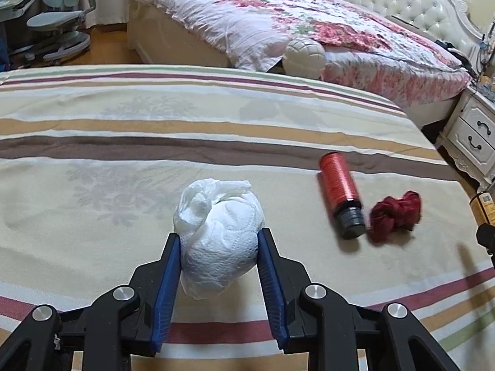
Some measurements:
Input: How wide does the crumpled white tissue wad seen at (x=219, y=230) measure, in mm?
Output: 32 mm.
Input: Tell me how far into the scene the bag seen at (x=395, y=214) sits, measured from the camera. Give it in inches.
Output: 6.7 in.
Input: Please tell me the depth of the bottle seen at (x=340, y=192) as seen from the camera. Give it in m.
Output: 0.184 m.
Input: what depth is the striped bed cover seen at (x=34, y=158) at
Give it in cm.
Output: 19.5 cm.
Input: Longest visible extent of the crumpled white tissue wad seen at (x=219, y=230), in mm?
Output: 49 mm.
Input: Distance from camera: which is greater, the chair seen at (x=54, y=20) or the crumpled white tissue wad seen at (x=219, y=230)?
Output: The chair.
